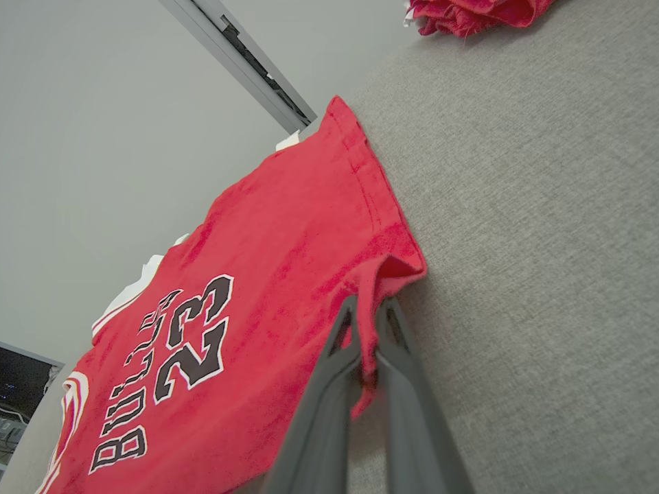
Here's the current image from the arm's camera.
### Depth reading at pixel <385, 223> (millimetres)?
184 millimeters

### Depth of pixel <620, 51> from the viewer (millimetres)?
154 millimeters

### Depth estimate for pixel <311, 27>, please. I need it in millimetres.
639 millimeters

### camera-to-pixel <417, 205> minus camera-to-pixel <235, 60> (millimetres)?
-477 millimeters

